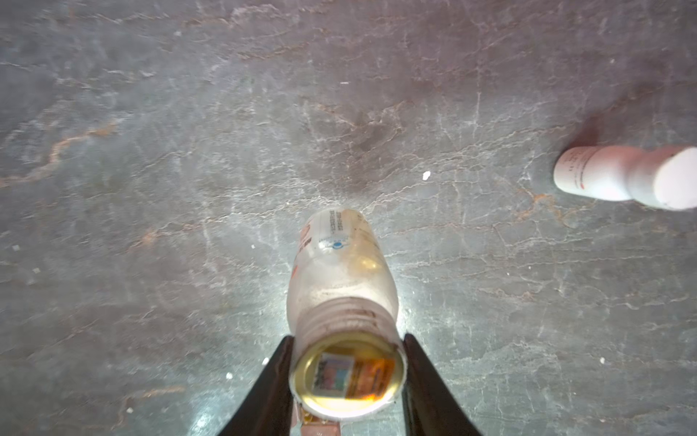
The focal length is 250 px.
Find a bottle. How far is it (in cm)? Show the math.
Pixel: (615, 173)
Endpoints: (625, 146), (625, 200)
Apparent size = 200 - 146 = 54 px
True size ~ 3.2 cm
Depth = focal length * true size / apparent size = 250 * 3.2 / 54 = 14.8 cm
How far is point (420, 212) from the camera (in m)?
0.216
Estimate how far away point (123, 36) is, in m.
0.208
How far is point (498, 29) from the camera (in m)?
0.183
